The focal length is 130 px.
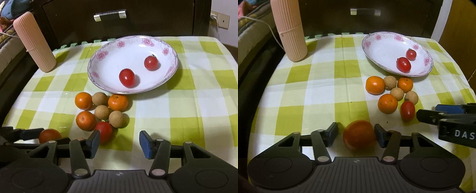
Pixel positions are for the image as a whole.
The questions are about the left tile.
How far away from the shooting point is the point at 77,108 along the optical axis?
0.785 feet

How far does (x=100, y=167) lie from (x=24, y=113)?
0.748 feet

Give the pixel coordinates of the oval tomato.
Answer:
(103, 132)

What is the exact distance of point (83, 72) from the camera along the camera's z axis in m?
0.299

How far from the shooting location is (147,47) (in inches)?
11.33

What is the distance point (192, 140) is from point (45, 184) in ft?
0.609

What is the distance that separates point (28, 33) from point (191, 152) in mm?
360

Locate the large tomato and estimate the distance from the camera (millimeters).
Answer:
(49, 135), 173 millimeters

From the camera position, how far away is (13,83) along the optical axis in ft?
0.989

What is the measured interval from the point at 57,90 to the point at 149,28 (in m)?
0.285

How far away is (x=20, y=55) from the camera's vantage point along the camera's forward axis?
1.071 ft

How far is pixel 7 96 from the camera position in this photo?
27.9cm

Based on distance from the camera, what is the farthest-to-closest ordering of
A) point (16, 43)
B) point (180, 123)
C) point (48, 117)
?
point (16, 43), point (48, 117), point (180, 123)

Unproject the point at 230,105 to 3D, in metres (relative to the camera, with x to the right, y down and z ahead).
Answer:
(0.196, 0.014, 0.169)

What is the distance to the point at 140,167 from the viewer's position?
0.157m

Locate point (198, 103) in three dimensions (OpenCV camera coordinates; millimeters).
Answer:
(134, 10, 192)

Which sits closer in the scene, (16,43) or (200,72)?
(200,72)

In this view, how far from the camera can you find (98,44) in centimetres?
36.1

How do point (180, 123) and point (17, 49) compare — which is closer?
point (180, 123)
